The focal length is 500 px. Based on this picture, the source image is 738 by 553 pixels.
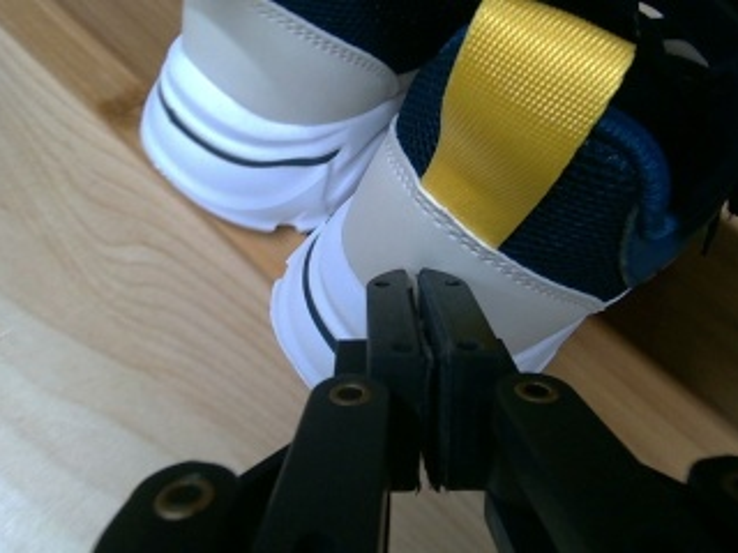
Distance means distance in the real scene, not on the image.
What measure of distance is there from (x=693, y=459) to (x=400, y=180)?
0.148 m

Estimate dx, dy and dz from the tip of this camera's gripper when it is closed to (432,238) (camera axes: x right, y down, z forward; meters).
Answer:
(0.004, -0.015, -0.006)

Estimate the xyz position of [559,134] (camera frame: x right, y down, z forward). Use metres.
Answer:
(0.037, -0.028, 0.097)

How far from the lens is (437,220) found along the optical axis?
3.99 inches

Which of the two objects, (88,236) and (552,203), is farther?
(88,236)

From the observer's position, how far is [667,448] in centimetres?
17.0

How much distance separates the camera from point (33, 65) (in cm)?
20.0

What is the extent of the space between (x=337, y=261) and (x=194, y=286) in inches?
2.28

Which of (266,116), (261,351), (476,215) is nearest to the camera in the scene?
(476,215)

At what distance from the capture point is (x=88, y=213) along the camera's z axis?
17.6cm

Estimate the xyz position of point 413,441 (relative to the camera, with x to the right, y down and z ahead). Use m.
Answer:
(0.007, 0.025, 0.076)

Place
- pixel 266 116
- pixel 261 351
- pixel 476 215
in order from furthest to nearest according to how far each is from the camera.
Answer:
pixel 261 351, pixel 266 116, pixel 476 215

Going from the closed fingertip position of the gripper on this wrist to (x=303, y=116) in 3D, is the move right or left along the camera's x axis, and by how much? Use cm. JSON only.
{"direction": "left", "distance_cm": 2.9}

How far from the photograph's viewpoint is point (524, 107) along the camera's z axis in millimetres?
97

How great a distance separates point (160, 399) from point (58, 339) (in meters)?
0.037

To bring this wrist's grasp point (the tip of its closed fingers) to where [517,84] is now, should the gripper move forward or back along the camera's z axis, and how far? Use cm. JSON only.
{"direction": "back", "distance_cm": 1.7}

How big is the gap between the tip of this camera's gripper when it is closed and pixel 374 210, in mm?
25

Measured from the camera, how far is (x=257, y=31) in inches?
5.04

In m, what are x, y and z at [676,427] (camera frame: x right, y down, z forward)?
(0.108, 0.053, 0.174)

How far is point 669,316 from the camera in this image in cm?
19.5

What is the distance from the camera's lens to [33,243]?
168mm

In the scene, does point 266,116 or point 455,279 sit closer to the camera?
point 455,279

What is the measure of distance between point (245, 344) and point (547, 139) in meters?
0.113

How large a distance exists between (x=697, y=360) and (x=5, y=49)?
0.297 metres

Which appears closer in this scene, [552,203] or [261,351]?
[552,203]

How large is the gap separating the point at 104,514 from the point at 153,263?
7.8cm

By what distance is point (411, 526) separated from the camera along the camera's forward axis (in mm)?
149
